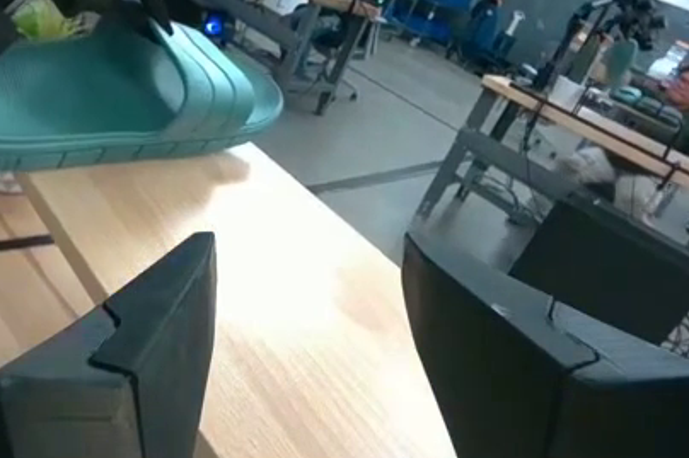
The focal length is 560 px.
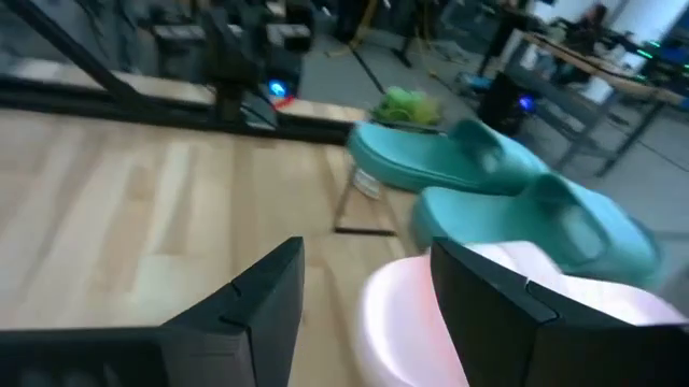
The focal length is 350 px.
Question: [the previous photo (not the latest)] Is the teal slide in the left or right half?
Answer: Left

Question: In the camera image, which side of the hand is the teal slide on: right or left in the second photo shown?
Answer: Right

